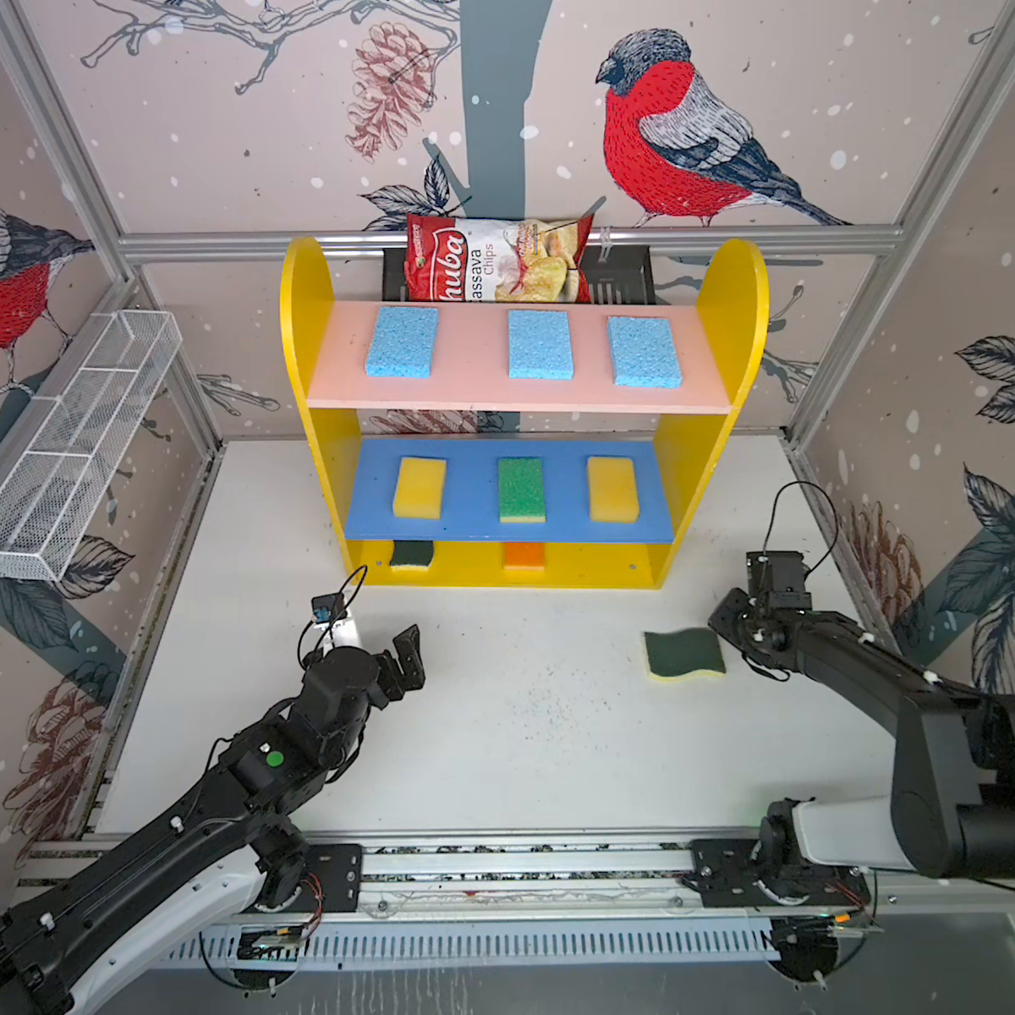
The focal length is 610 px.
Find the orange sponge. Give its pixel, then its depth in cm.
(518, 556), 102.5 cm
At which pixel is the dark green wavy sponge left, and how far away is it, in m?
(405, 551), 1.027 m
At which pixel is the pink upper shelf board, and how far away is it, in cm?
(471, 371), 74.0 cm
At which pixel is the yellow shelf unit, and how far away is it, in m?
(505, 452), 0.999 m
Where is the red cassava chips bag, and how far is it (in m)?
(447, 259), 0.881 m
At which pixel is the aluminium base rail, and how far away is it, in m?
(496, 907), 0.732 m
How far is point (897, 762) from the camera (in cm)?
47.6
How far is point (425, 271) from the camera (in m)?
0.90
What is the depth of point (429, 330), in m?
0.77
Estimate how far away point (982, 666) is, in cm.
81.8
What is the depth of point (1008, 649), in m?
0.77
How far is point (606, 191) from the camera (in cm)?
92.2
